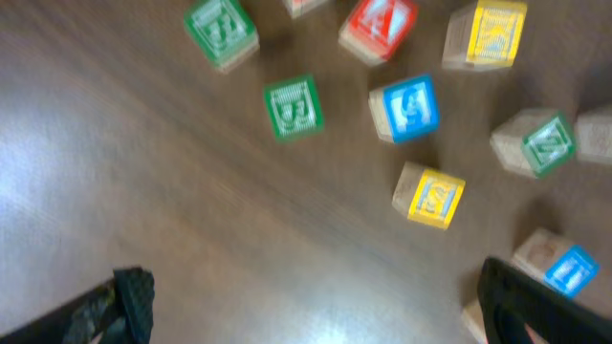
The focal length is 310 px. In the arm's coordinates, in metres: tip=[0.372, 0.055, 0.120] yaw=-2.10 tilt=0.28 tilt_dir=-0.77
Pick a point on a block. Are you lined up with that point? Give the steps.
Block: at (485, 25)
Where the gripper would land: (292, 186)
Gap right in the image ≈ 0.111 m
Gap up in the image ≈ 0.103 m
Image right, in the arm's axes = (cos(yaw), sin(yaw)) = (cos(-2.10), sin(-2.10)) = (-0.505, -0.863)
Image up, in the arm's axes = (-sin(yaw), cos(yaw)) = (0.863, -0.505)
Move = gap right · image right + gap up · image up = 0.111 · (-0.505, -0.863) + 0.103 · (0.863, -0.505) = (0.033, -0.148) m
New position = tip + move = (0.372, 0.055) + (0.033, -0.148) = (0.405, -0.093) m
Distance to move = √(0.033² + (-0.148)²) = 0.152 m
Lined up (within 0.02 m)? 0.152 ≥ 0.02, so no
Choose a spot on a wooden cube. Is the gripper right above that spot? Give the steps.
Wooden cube: at (532, 141)
Where the gripper would land: (292, 186)
Gap right in the image ≈ 0.151 m
Gap up in the image ≈ 0.035 m
Image right, in the arm's axes = (cos(yaw), sin(yaw)) = (cos(-2.10), sin(-2.10)) = (-0.505, -0.863)
Image up, in the arm's axes = (-sin(yaw), cos(yaw)) = (0.863, -0.505)
Move = gap right · image right + gap up · image up = 0.151 · (-0.505, -0.863) + 0.035 · (0.863, -0.505) = (-0.046, -0.148) m
New position = tip + move = (0.372, 0.055) + (-0.046, -0.148) = (0.326, -0.093) m
Distance to move = √((-0.046)² + (-0.148)²) = 0.155 m
Lined up (within 0.02 m)? 0.155 ≥ 0.02, so no
